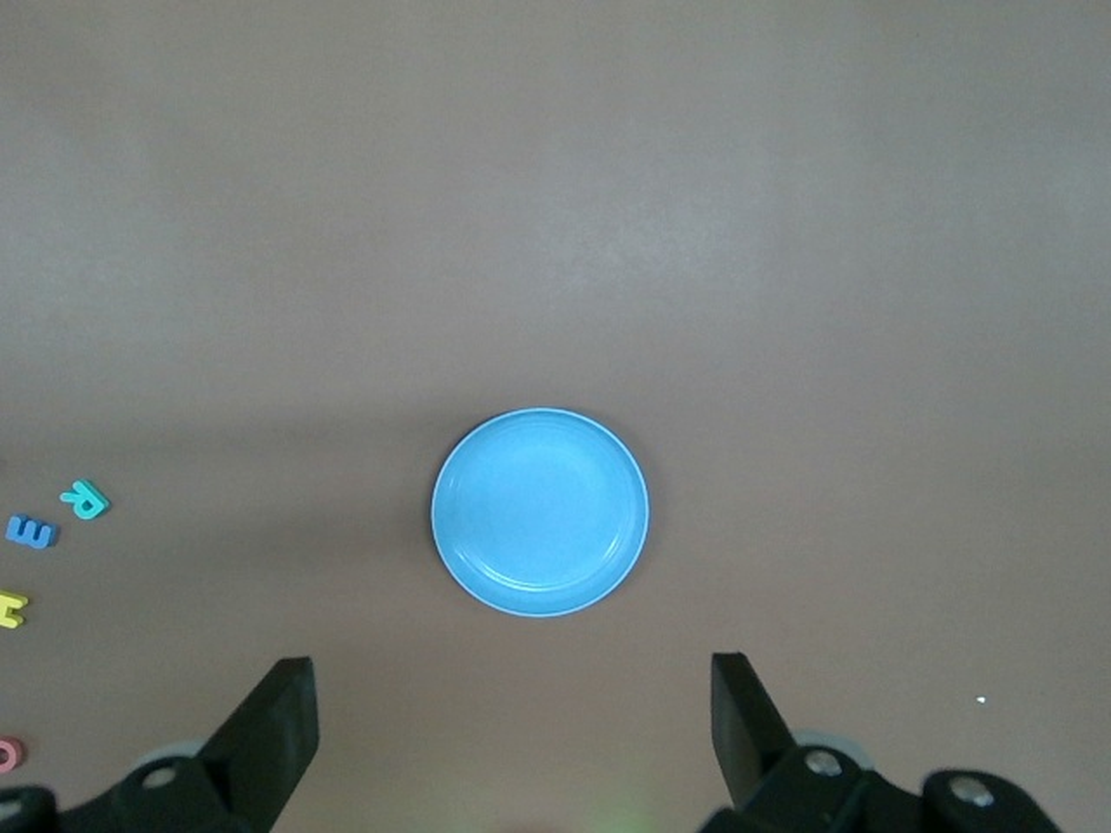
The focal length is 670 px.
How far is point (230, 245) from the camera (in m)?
0.583
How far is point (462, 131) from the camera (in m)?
0.575
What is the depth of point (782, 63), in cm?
57.5
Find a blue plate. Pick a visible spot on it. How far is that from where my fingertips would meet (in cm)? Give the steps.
Where the fingertips would meet: at (515, 663), depth ≈ 16.4 cm
Blue plate: at (542, 493), depth ≈ 62.6 cm
Ahead = object depth − fingertip depth = 62.6 − 16.4 = 46.2 cm
Right of the fingertips ≈ -0.5 cm
Down from the fingertips ≈ 0.9 cm
Total distance = √(ahead² + right² + down²) = √(46.2² + (-0.5)² + 0.9²) = 46.2 cm
